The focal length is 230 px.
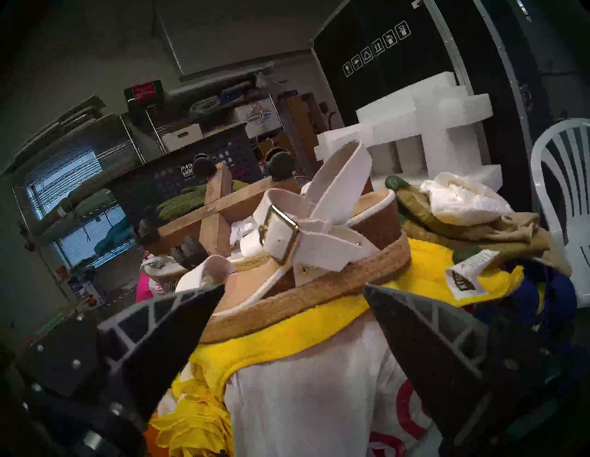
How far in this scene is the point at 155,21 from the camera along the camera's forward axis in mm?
1797

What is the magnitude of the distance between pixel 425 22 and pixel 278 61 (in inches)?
92.61

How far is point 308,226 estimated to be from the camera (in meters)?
0.132

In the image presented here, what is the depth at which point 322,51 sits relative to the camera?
4.309ft

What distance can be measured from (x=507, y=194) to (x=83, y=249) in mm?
3127

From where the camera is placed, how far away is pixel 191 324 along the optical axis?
0.280 ft

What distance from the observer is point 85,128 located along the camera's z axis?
4.817 ft

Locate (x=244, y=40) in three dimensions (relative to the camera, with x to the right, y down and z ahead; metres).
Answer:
(-0.573, -2.173, 2.331)

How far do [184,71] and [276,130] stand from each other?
115.8 centimetres

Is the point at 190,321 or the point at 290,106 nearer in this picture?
the point at 190,321

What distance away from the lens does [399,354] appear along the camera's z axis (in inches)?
3.28

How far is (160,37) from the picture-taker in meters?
1.957

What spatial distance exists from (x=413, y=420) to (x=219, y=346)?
5.47 inches

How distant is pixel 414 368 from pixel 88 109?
2365mm

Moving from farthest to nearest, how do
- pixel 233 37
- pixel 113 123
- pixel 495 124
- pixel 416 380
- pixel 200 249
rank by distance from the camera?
pixel 233 37
pixel 113 123
pixel 495 124
pixel 200 249
pixel 416 380

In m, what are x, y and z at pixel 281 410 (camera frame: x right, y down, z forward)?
(-0.007, 0.104, 0.114)

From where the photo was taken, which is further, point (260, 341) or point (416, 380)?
point (260, 341)

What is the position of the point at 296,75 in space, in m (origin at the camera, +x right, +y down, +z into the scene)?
(0.035, -1.973, 2.762)

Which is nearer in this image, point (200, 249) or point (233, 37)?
point (200, 249)

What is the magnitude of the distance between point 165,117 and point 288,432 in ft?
8.392

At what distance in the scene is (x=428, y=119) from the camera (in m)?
0.662

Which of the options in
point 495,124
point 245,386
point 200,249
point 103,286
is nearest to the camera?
point 245,386

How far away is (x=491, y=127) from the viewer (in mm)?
754
